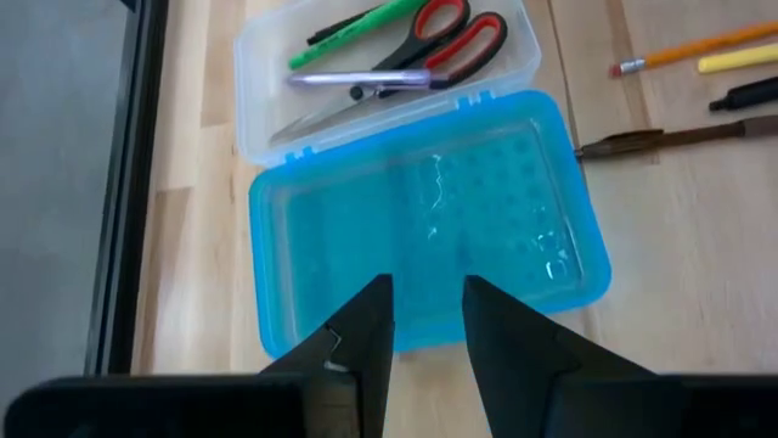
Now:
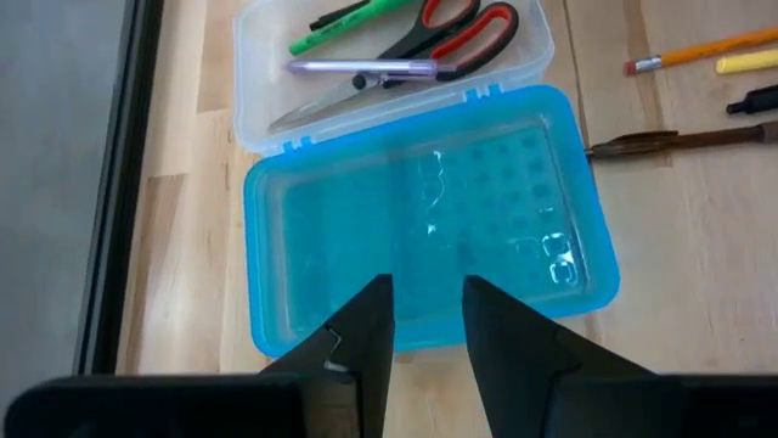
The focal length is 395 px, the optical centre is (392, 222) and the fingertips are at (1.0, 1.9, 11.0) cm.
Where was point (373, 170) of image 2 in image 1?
[374, 177]
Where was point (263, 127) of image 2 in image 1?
[265, 139]
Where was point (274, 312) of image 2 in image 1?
[281, 318]
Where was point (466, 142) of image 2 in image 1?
[461, 148]
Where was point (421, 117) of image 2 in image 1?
[416, 125]
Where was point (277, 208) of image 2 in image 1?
[281, 217]
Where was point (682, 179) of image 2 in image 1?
[670, 176]
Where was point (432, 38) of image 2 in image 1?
[424, 48]
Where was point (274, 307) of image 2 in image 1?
[281, 313]
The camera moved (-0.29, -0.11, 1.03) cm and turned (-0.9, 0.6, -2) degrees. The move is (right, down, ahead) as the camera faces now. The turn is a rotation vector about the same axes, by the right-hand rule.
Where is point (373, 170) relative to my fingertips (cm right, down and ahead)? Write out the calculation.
Same point in image 1: (374, 177)
Lens distortion: small
Corrected for the turn = (374, 177) rotated by (0.9, -0.6, 2) degrees = (372, 170)
Disparity in x = 372 − 373 = -1 px, too small to triangulate
Depth ≈ 29.6 cm
Right of the camera = (x − centre x) × depth ÷ focal length = (373 − 392) × 29.6 ÷ 395 = -1.4 cm
Down from the camera = (y − centre y) × depth ÷ focal length = (170 − 222) × 29.6 ÷ 395 = -3.9 cm
From the fingertips = (right, down, depth) − fingertips = (-1.4, -3.9, 29.6) − (1.0, 1.9, 11.0) = (-2.4, -5.8, 18.6) cm
Is that point where the fingertips would close? no
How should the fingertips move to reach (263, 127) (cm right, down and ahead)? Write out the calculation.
Same point in image 1: (265, 139)
Lens distortion: small
Corrected for the turn = (265, 139) rotated by (0.9, -0.6, 2) degrees = (263, 128)
Disparity in y = 128 − 127 = 1 px, too small to triangulate
Depth ≈ 32.6 cm
Right of the camera = (x − centre x) × depth ÷ focal length = (263 − 392) × 32.6 ÷ 395 = -10.6 cm
Down from the camera = (y − centre y) × depth ÷ focal length = (127 − 222) × 32.6 ÷ 395 = -7.8 cm
From the fingertips = (right, down, depth) − fingertips = (-10.6, -7.8, 32.6) − (1.0, 1.9, 11.0) = (-11.6, -9.7, 21.6) cm
Is that point where the fingertips would close? no
